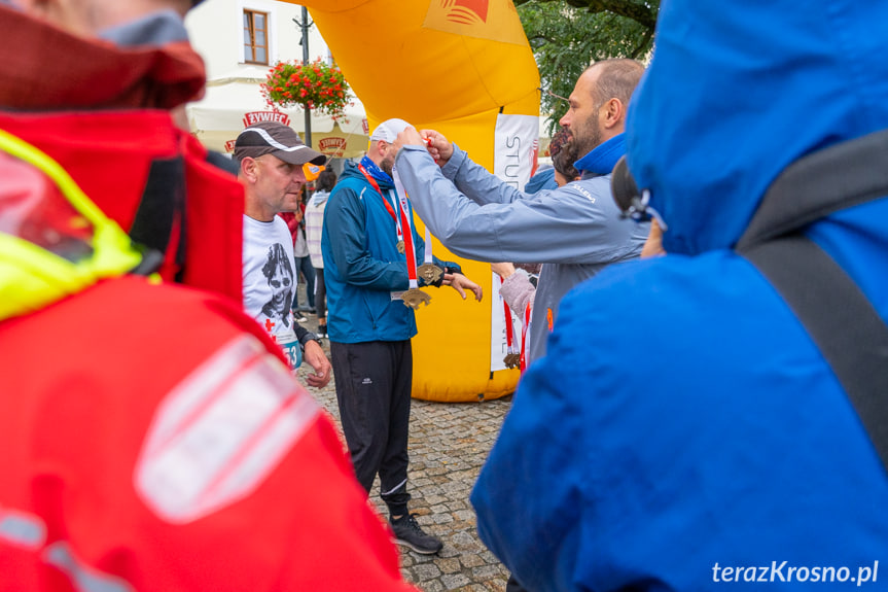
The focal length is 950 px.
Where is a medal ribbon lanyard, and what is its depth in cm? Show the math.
Location: (406, 230)
Opposite edges: (396, 167), (416, 288)
Span in the image = sqrt((416 - 396)^2 + (288 - 167)^2) = 123 px
Real span: about 46.6 cm
Distance = focal length * real span / span in the image = 950 * 46.6 / 123 = 359.9 cm
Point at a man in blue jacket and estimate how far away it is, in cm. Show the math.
Location: (377, 323)
Opposite edges: (370, 135), (398, 543)
Span in the image = sqrt((398 - 370)^2 + (543 - 135)^2) = 409 px
Real span: about 151.2 cm
Distance = focal length * real span / span in the image = 950 * 151.2 / 409 = 351.2 cm
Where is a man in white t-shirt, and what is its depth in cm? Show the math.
Location: (274, 237)
Opposite edges: (263, 122), (311, 385)
Span in the image = sqrt((311 - 263)^2 + (385 - 122)^2) = 267 px
Real span: about 89.3 cm
Distance = focal length * real span / span in the image = 950 * 89.3 / 267 = 317.7 cm
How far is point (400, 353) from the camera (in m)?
3.57
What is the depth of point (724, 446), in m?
1.47
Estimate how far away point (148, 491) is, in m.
1.29
